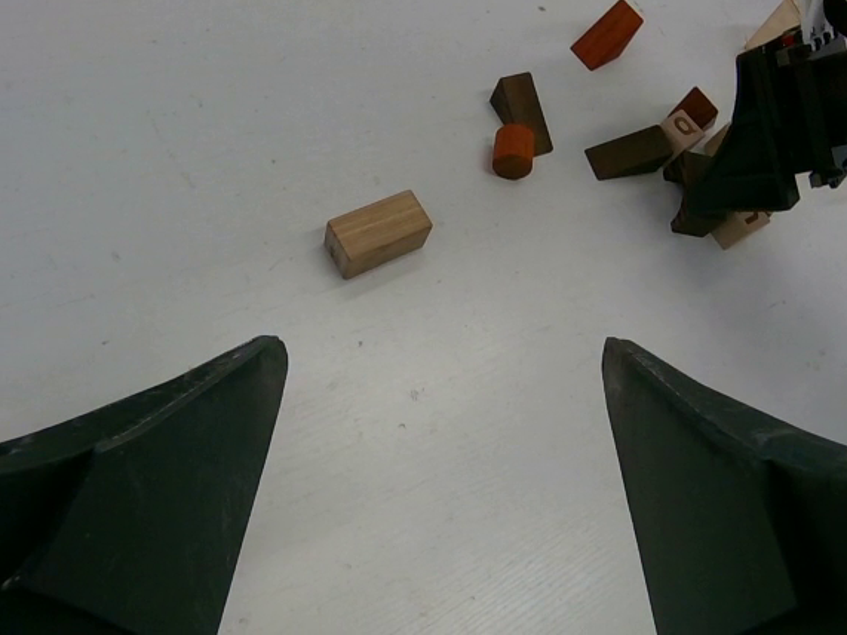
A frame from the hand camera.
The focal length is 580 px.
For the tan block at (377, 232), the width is 3.7 centimeters.
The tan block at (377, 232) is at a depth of 35.5 centimeters.
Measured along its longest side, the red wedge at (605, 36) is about 6.2 centimeters.
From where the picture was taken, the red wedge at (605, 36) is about 50.5 centimeters away.
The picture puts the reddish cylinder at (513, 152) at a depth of 41.4 centimeters.
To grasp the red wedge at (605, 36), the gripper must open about 3.5 centimeters.
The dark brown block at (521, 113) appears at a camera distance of 44.7 centimeters.
